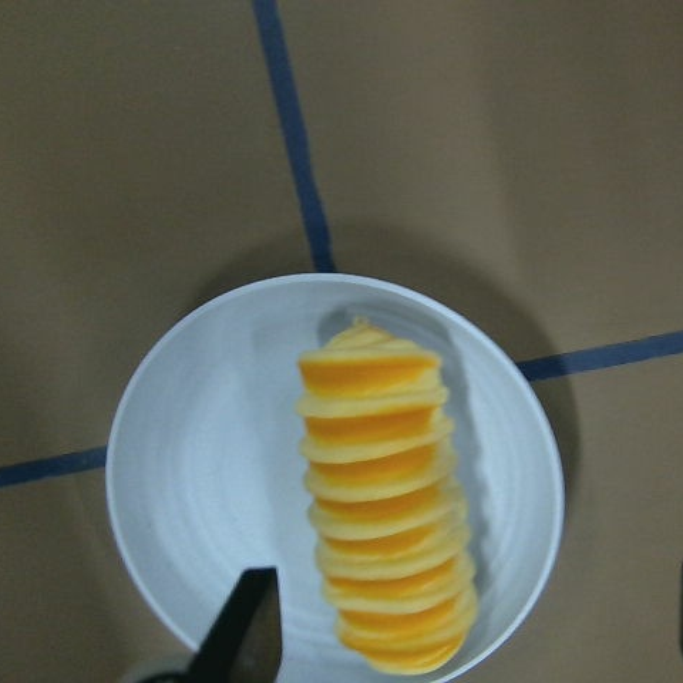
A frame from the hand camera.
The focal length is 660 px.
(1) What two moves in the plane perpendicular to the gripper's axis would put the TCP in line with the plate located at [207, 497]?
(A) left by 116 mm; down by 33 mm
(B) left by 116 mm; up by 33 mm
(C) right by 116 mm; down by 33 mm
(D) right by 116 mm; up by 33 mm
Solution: (A)
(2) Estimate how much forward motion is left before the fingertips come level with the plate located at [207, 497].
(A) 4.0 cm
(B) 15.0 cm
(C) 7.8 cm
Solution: (B)
